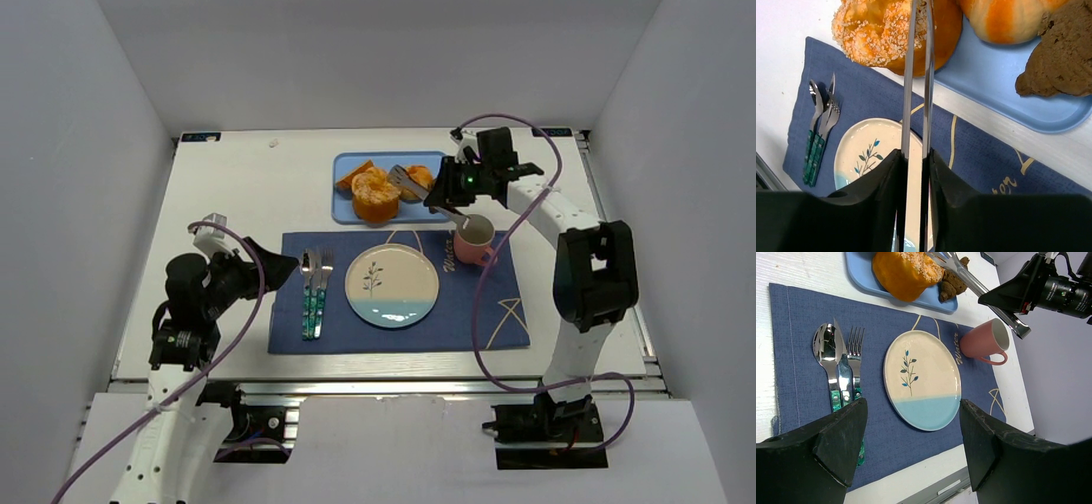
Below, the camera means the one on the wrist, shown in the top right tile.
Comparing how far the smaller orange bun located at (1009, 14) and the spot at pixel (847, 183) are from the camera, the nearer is the smaller orange bun located at (1009, 14).
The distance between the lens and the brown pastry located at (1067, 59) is 15.0 centimeters.
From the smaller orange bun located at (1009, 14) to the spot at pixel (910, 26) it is 7.9 centimeters.
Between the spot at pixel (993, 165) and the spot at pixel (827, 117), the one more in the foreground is the spot at pixel (993, 165).
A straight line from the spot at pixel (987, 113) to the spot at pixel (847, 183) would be 25.7 centimeters long.
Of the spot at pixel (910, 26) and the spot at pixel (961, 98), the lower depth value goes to the spot at pixel (910, 26).
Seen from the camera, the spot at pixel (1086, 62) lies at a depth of 14.0 centimeters.
